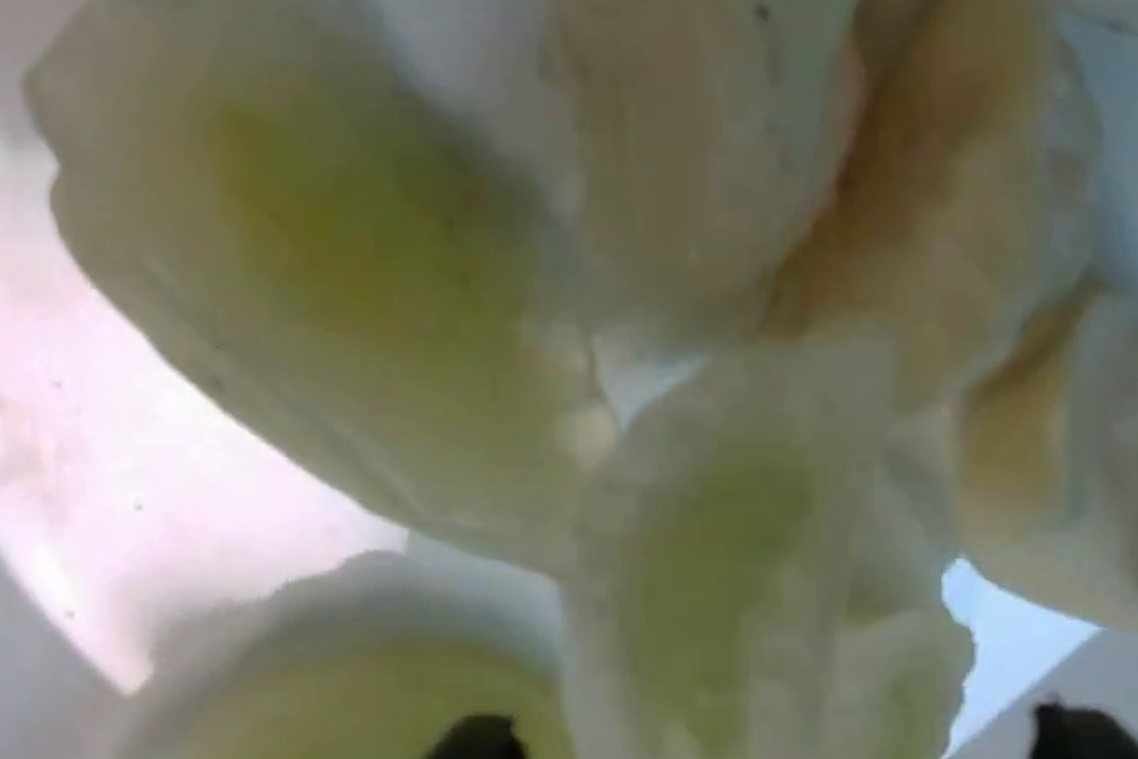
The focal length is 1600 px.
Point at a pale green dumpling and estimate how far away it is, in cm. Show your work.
Position in the image: (321, 250)
Edges: (217, 402), (456, 125)
Size in pixels = sqrt((456 - 217)**2 + (402 - 125)**2) = 366 px
Physical size ~ 3.0 cm
Distance from the camera = focal length * physical size / size in pixels = 1600 * 3.0 / 366 = 13.1 cm
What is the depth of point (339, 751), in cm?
15.6
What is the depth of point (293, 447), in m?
0.135
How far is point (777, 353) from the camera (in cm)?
13.9
